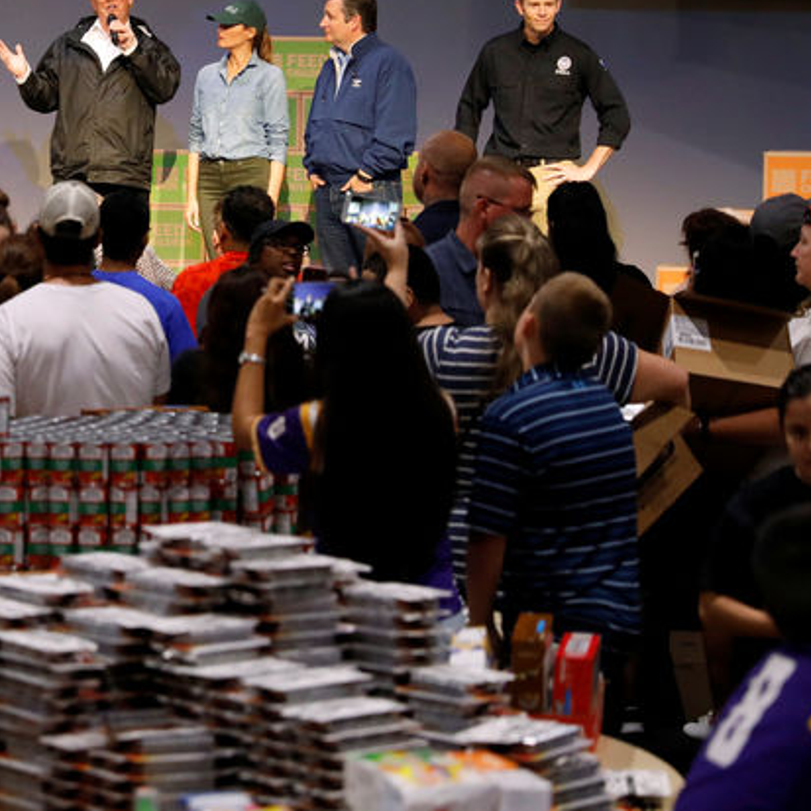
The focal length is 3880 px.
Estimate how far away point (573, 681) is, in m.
7.043
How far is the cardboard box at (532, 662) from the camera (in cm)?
722.3
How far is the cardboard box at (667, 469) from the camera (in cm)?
1012.5
